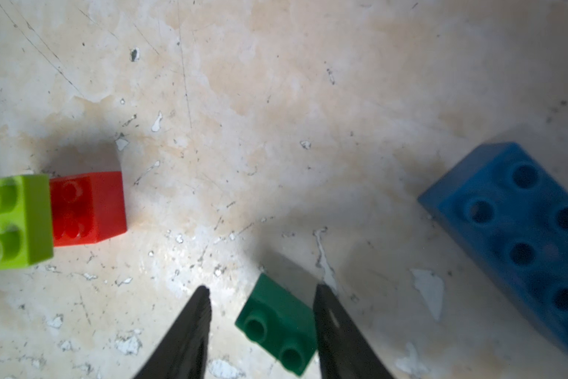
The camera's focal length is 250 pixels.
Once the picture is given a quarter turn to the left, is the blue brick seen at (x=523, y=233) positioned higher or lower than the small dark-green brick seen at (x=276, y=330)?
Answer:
higher
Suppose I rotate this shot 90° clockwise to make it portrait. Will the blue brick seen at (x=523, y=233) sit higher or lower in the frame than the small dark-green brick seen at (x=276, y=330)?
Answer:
lower
